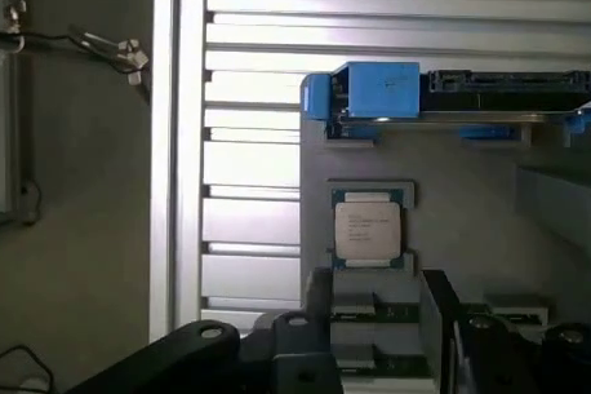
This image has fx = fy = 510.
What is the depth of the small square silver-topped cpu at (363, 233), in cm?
32.5
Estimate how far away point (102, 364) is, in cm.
120.2
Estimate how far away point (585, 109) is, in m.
0.191
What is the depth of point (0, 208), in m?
1.102
